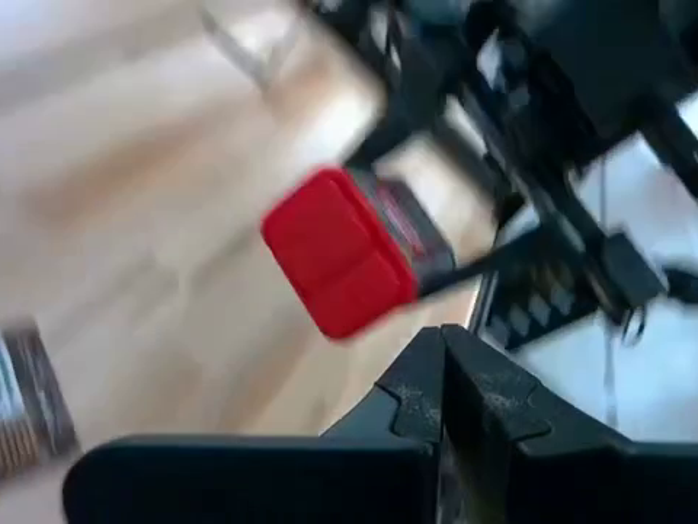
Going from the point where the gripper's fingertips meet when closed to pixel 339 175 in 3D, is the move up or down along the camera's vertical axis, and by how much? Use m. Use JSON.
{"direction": "up", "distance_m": 0.055}

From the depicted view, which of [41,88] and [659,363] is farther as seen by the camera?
[659,363]

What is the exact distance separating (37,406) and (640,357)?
8.521 ft

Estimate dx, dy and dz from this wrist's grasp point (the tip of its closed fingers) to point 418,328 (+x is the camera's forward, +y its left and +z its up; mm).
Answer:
(364, -50, -47)

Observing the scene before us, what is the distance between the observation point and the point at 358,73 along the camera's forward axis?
668 millimetres

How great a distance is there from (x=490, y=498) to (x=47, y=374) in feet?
0.908

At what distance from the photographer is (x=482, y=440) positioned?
0.233ft

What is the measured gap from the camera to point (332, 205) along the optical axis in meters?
0.191

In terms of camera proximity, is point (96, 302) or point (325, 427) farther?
point (325, 427)

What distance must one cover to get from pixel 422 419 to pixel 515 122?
0.173 metres

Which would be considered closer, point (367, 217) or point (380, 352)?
point (367, 217)

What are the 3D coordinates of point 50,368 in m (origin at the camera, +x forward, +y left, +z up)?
(0.273, 0.164, -0.059)

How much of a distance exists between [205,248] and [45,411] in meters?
0.151

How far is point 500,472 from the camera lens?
0.063m

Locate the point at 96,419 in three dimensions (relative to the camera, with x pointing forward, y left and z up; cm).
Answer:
(27.4, 14.0, -8.8)

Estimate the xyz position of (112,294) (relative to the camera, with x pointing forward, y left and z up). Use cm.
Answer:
(31.5, 15.0, -2.1)

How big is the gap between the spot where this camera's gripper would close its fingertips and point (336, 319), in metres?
0.089

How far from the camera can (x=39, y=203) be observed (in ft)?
1.041

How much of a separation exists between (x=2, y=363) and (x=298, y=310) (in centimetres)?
19.5

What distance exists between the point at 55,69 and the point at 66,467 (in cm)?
29.0

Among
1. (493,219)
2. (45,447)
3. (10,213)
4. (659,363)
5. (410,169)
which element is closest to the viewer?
(45,447)

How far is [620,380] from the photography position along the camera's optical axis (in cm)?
213.5

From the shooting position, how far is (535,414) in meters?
0.062

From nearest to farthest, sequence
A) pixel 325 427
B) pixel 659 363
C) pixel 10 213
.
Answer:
pixel 10 213, pixel 325 427, pixel 659 363

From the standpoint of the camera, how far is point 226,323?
351 mm

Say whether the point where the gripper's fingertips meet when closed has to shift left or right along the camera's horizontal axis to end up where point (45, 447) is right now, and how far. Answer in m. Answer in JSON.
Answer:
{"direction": "left", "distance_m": 0.175}

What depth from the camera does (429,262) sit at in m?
0.207
